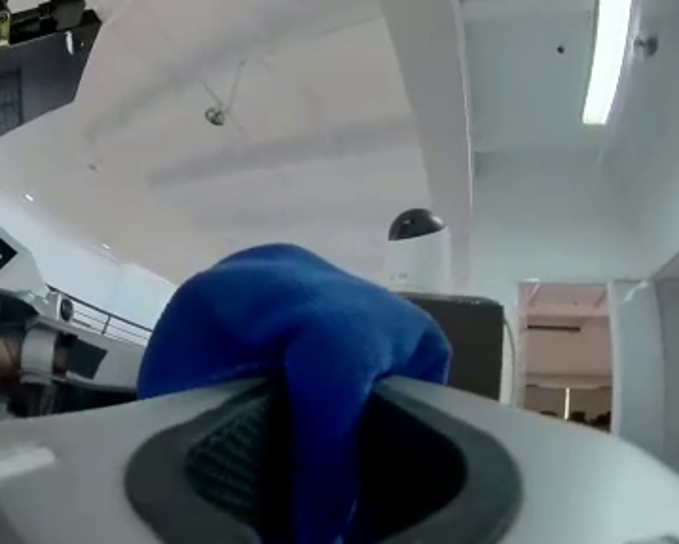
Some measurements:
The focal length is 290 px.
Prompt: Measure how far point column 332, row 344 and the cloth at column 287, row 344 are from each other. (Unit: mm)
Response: 16 millimeters.

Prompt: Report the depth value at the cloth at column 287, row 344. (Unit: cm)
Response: 10.0 centimeters.

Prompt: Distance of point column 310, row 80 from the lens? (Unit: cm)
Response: 226.5 centimeters.

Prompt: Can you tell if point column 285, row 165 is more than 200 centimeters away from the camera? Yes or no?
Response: Yes.

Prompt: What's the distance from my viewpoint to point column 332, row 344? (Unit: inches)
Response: 3.9 inches.

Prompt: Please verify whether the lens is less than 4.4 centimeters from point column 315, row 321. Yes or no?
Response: No.

